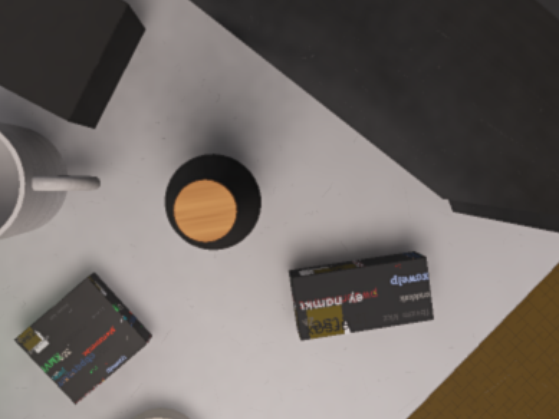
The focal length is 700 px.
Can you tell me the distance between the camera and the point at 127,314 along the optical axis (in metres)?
0.557

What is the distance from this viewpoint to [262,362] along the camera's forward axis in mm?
582

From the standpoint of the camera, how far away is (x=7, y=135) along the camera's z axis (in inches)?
18.19

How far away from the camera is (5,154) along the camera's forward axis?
558mm

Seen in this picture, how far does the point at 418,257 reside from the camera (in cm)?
54.6

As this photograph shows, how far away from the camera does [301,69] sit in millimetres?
499

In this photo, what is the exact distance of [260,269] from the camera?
0.578 metres

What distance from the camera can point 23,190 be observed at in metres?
0.454

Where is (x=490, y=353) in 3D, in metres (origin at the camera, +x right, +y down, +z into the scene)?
(0.376, 0.257, 1.219)

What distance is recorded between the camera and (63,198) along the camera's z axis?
1.844 ft
